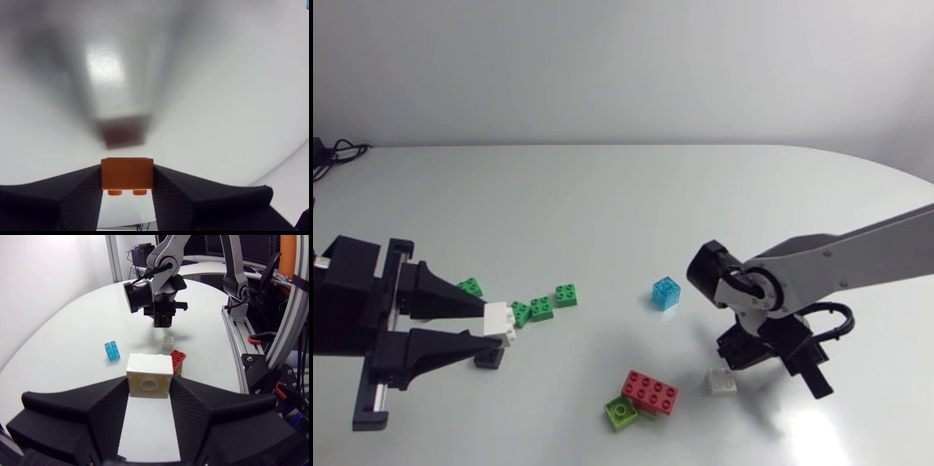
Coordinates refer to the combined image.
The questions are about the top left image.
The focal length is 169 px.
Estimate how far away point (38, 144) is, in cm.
11.2
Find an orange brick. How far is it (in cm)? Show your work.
Pixel: (127, 175)
Edges: (127, 157), (127, 189)
Apparent size = 189 − 157 = 32 px
Actual size ≈ 1.9 cm
Depth = focal length × actual size / apparent size = 169 × 1.9 / 32 = 10.0 cm
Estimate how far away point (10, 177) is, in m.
0.151
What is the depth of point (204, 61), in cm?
7.8
